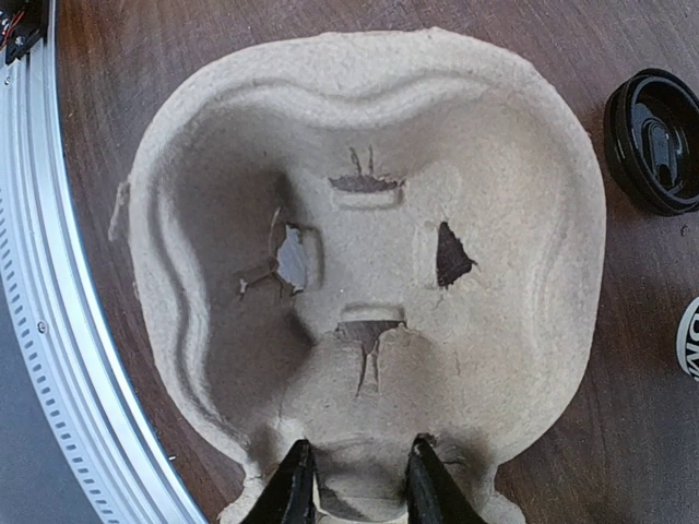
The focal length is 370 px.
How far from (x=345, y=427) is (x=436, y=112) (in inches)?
2.97

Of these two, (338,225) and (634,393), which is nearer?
(338,225)

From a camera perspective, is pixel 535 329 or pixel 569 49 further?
pixel 569 49

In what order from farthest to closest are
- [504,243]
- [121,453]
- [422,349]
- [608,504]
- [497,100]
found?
1. [121,453]
2. [608,504]
3. [422,349]
4. [504,243]
5. [497,100]

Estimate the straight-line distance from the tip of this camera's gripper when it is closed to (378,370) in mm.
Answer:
26

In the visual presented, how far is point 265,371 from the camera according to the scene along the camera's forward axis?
100mm

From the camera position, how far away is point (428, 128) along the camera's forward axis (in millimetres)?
75

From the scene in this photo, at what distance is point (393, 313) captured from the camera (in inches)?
4.59

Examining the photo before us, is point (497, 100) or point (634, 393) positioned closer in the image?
point (497, 100)

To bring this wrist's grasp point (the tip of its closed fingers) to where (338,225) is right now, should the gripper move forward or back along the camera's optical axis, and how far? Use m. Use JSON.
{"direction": "forward", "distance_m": 0.019}

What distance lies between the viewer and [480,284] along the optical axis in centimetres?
9.6

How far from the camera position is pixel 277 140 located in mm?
80

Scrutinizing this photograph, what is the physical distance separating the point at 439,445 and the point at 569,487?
0.656ft

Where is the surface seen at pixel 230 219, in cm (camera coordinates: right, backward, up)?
(-3.2, -9.1, 1.0)

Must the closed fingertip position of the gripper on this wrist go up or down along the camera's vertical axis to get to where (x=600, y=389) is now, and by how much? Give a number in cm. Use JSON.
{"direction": "down", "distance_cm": 2.9}

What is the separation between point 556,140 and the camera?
63 millimetres

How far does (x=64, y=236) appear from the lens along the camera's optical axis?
23.3cm

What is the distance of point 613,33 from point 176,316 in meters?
0.312

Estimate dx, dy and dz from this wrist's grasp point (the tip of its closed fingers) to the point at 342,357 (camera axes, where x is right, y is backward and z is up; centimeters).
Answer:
(-0.5, -1.7, 2.5)

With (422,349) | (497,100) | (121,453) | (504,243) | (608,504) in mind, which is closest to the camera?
(497,100)

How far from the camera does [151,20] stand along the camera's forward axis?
229 millimetres

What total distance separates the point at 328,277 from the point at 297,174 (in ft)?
0.114

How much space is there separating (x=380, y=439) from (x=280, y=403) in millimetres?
30

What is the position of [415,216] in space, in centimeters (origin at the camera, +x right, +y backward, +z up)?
(1.8, -10.8, 1.3)

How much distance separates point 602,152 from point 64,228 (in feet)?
1.292

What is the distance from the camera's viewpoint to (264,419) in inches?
3.56

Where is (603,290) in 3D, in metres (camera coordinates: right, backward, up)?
(0.153, -0.193, -0.019)
